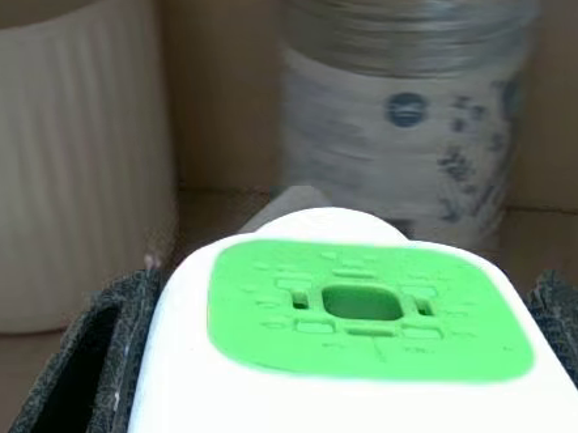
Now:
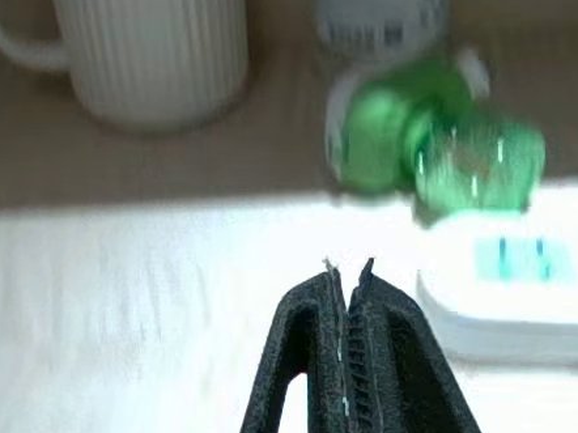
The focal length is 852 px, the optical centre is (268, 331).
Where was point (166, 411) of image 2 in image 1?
out of view
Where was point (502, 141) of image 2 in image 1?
out of view
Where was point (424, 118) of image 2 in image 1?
out of view
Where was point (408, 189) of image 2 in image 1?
out of view
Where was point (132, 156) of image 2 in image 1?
out of view
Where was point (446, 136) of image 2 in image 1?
out of view
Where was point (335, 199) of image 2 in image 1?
out of view
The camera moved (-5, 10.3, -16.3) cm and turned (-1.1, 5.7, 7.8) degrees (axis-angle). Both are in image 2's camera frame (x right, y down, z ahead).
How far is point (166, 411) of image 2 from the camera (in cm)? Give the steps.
In image 1: out of view, so can't triangulate
Depth by eye ≈ 28.5 cm
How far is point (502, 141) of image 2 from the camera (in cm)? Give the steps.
In image 1: out of view, so can't triangulate
Depth by eye ≈ 32.9 cm
